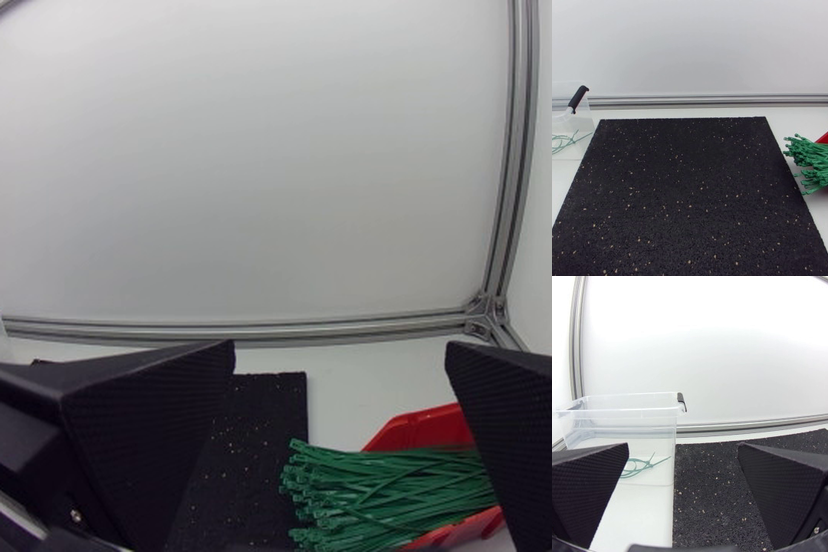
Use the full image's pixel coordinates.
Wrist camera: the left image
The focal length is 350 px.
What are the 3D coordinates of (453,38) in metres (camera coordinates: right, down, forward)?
(0.261, -0.377, 0.403)

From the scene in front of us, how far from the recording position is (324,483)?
302mm

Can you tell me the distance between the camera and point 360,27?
0.41m

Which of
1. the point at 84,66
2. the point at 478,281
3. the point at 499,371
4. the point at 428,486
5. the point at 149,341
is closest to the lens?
the point at 499,371

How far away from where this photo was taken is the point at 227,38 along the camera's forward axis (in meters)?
0.44

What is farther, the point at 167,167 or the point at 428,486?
the point at 167,167

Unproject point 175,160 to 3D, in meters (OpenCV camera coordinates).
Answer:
(-0.173, -0.187, 0.542)

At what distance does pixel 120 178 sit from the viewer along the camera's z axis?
0.56m

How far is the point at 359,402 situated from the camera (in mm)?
508

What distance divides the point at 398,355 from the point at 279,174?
0.38m

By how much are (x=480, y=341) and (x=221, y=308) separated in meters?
0.51

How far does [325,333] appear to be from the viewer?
63.5 centimetres

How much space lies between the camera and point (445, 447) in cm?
34.6

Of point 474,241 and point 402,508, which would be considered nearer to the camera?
point 402,508

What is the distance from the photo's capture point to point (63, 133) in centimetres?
52.2

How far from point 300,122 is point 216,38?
19.2 cm

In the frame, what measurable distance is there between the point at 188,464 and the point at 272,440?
0.40m
